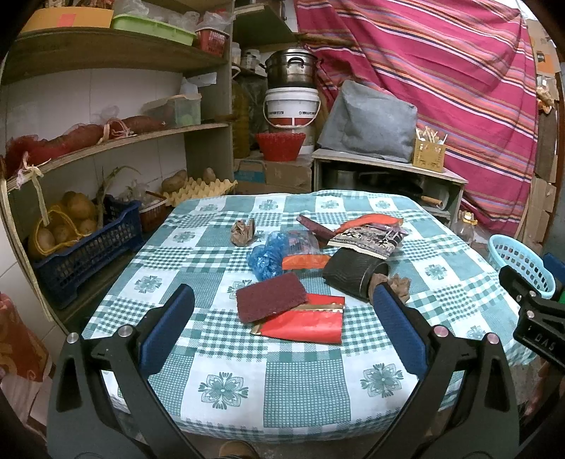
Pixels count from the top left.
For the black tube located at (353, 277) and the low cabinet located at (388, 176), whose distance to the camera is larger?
That would be the low cabinet.
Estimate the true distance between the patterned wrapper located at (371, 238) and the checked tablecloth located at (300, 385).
roughly 8.8 inches
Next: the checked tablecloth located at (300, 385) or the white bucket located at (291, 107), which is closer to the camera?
the checked tablecloth
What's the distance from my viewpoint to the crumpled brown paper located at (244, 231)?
Depth: 15.2 inches.
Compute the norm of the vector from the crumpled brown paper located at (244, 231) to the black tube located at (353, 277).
Around 8.2 inches, point to point.
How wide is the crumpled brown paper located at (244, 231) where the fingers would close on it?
I'd put it at 1.7 inches.
